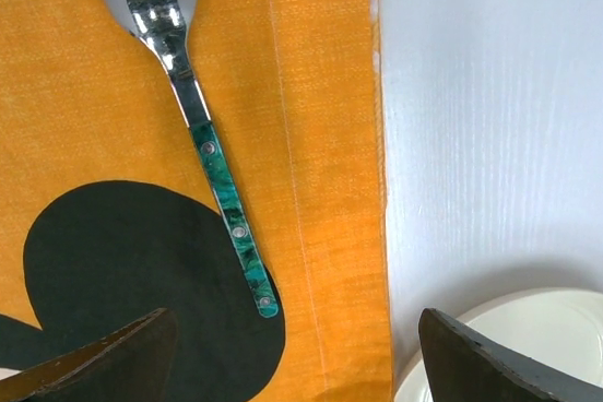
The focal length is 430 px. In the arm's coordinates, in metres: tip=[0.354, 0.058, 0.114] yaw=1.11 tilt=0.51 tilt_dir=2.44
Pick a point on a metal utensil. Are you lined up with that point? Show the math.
Metal utensil: at (157, 16)
Spot straight below the gripper: (274, 230)
Offset right in the picture ≈ -0.049 m
Offset up in the picture ≈ 0.101 m
Picture right, in the arm's axes = (cos(yaw), sin(yaw)) = (cos(1.11), sin(1.11)) = (0.445, 0.896)
Picture up, in the arm's axes = (-sin(yaw), cos(yaw)) = (-0.896, 0.445)
Move = offset right × picture right + offset up × picture up = -0.049 × (0.445, 0.896) + 0.101 × (-0.896, 0.445) = (-0.112, 0.001) m
New position = tip + move = (0.354, 0.058) + (-0.112, 0.001) = (0.242, 0.059) m
Distance to move = √((-0.112)² + 0.001²) = 0.112 m
Lined up (within 0.02 m)? 0.112 ≥ 0.02, so no
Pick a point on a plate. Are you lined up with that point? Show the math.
Plate: at (582, 333)
Spot straight below the gripper: (274, 230)
Offset right in the picture ≈ 0.221 m
Offset up in the picture ≈ -0.088 m
Picture right, in the arm's axes = (cos(yaw), sin(yaw)) = (cos(1.11), sin(1.11)) = (0.445, 0.896)
Picture up, in the arm's axes = (-sin(yaw), cos(yaw)) = (-0.896, 0.445)
Move = offset right × picture right + offset up × picture up = 0.221 × (0.445, 0.896) + (-0.088) × (-0.896, 0.445) = (0.177, 0.159) m
New position = tip + move = (0.354, 0.058) + (0.177, 0.159) = (0.531, 0.217) m
Distance to move = √(0.177² + 0.159²) = 0.238 m
Lined up (within 0.02 m)? 0.238 ≥ 0.02, so no
